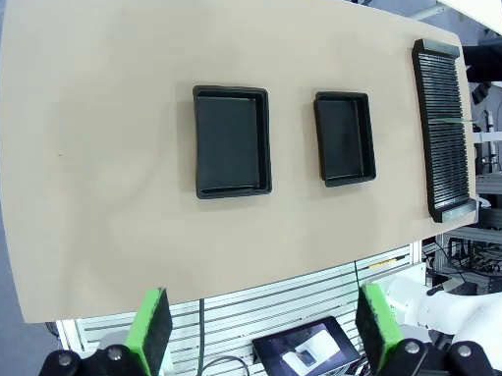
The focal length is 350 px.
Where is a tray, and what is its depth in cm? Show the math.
Position in the image: (343, 116)
Opposite edges: (340, 92), (349, 184)
Span in the image = √((349 − 340)² + (184 − 92)²) = 92 px
Real span ≈ 19.2 cm
Distance = focal length × real span ÷ span in the image = 350 × 19.2 ÷ 92 = 73.0 cm
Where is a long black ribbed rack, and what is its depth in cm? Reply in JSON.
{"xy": [450, 200], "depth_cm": 88.3}
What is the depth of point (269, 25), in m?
0.65
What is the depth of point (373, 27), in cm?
77.3
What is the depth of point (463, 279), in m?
1.89
